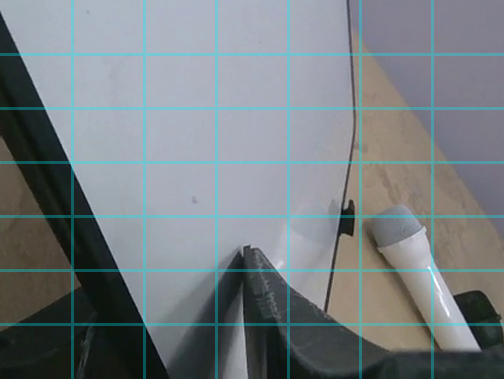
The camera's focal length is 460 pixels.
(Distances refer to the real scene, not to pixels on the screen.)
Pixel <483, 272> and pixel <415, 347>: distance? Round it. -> Taking depth into account, pixel <483, 272> and pixel <415, 347> are 30 cm apart.
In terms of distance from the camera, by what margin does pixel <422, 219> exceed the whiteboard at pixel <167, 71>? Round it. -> Behind the whiteboard at pixel <167, 71>, at a greater camera distance, sits pixel <422, 219>, by 50 cm.
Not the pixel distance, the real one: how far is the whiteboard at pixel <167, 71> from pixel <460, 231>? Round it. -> The vector from the whiteboard at pixel <167, 71> to pixel <460, 231> has a length of 68 cm.
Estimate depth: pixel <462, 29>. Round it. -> In camera coordinates, pixel <462, 29> has a depth of 76 cm.
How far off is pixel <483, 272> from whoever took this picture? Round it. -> Pixel <483, 272> lies at roughly 68 cm from the camera.
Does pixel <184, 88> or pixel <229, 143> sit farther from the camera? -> Of the pair pixel <184, 88> and pixel <229, 143>, the one farther out is pixel <229, 143>.
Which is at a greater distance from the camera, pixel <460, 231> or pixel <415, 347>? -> In this photo, of pixel <460, 231> and pixel <415, 347>, the more distant one is pixel <460, 231>.
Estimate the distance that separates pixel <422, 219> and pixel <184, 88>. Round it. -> Pixel <184, 88> lies at a distance from pixel <422, 219> of about 55 cm.
